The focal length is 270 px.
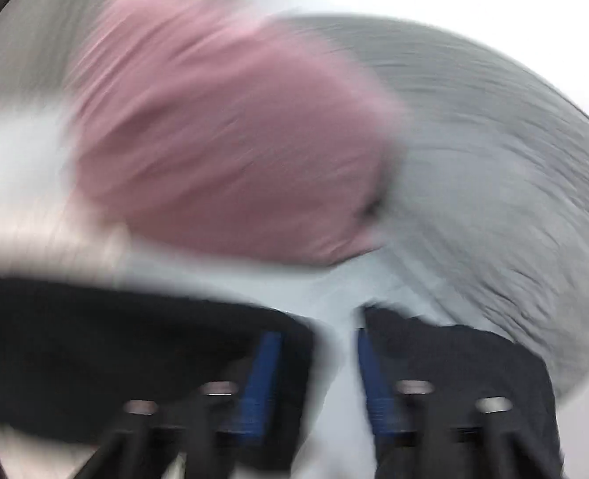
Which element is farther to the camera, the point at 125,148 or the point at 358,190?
the point at 358,190

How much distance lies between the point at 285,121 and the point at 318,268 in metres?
0.285

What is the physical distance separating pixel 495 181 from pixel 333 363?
1.445ft

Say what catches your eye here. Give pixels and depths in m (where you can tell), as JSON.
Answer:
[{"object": "pink pillow", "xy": [227, 150], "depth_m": 0.330}, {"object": "folded black garment", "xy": [470, 367]}, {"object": "grey quilted blanket", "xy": [514, 203], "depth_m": 0.382}]

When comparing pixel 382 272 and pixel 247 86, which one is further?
pixel 382 272

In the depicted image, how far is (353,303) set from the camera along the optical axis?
18.79 inches

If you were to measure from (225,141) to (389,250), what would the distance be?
45.2 cm

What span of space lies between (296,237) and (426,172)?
1.057 feet

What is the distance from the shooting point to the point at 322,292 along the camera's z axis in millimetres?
471

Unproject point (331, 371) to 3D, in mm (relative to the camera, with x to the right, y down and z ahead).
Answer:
(48, 178, 337)

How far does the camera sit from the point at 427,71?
1.565ft

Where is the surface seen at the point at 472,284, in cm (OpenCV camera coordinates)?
(36.0, 8.5, 46.1)

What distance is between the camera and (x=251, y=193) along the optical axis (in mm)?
371

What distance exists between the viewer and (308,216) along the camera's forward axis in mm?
443

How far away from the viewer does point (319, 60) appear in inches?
13.63

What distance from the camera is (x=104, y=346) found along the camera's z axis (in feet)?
0.747

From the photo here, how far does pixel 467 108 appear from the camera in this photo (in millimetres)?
424
